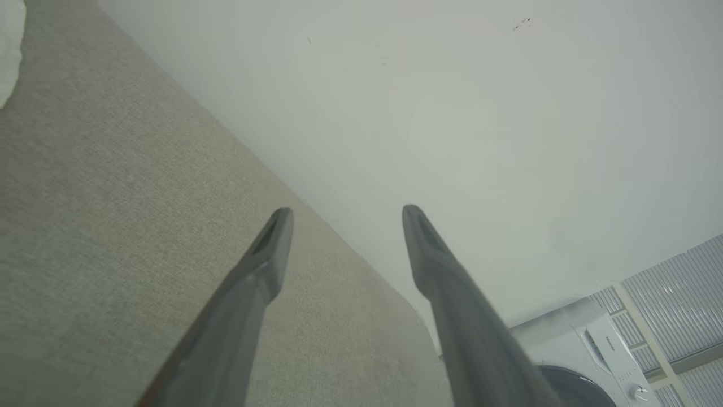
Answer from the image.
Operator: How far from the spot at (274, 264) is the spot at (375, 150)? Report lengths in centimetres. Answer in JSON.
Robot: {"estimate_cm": 56.0}
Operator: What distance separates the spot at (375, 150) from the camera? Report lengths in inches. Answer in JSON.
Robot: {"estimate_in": 24.7}
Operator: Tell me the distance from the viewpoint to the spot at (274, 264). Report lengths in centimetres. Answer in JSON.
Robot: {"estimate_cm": 8.4}
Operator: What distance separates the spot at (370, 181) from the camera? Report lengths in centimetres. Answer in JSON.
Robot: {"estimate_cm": 67.1}
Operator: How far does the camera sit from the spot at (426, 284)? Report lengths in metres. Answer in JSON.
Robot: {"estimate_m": 0.080}
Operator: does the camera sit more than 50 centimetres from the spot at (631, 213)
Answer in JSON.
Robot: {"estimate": true}
